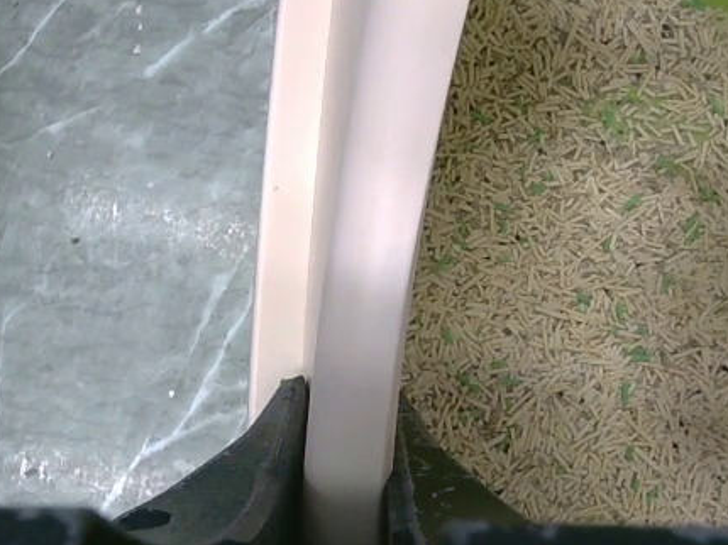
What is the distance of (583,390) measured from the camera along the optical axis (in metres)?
0.228

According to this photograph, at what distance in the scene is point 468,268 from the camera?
238 millimetres

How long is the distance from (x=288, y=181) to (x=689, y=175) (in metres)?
0.161

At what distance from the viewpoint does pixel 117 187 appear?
10.44 inches

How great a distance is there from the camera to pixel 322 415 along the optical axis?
0.091m

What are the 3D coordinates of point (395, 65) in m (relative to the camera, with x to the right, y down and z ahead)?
(0.004, -0.025, 0.082)

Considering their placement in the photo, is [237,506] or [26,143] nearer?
[237,506]

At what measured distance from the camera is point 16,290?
26.0cm

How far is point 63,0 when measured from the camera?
0.887ft

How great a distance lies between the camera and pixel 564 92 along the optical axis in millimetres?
249

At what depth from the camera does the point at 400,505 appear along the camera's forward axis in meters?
0.080

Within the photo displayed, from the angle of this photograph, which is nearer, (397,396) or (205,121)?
(397,396)

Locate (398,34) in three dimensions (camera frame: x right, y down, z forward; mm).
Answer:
(4, -28, 81)

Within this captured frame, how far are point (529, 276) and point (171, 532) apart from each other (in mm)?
189

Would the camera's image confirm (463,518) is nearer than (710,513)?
Yes

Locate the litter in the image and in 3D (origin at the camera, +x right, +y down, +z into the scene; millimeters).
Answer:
(605, 249), at (88, -8, 239)

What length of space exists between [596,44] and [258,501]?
0.227 meters

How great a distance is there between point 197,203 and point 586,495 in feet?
0.598
